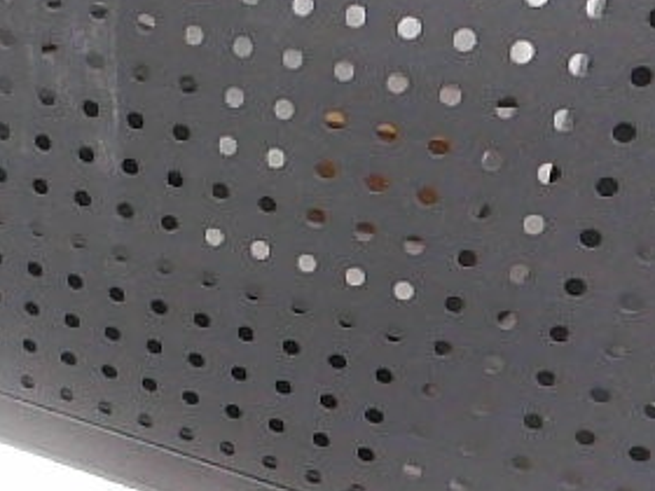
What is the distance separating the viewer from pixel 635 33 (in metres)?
0.32

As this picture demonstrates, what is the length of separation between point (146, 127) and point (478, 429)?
143 mm

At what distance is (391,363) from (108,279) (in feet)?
0.33

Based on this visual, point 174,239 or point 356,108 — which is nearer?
point 356,108

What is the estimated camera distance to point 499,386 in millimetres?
365

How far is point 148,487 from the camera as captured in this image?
41.8 cm

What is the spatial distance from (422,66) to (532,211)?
53 millimetres

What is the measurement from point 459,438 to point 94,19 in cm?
17.6

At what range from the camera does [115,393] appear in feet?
1.33

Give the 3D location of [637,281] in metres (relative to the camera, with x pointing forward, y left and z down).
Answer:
(0.342, -0.088, 0.011)

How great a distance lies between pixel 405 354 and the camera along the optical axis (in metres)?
0.37

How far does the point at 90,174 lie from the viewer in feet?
1.24

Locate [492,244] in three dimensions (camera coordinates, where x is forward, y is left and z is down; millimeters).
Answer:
(349, -48, 0)

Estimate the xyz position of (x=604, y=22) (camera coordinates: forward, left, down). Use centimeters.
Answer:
(32.0, -7.3, -5.9)

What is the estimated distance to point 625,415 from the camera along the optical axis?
35.8 centimetres

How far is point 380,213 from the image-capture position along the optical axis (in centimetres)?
35.5

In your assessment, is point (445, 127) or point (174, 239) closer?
point (445, 127)

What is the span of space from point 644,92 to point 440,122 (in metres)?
0.06

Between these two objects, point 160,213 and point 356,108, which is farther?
point 160,213

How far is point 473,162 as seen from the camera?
1.121 ft
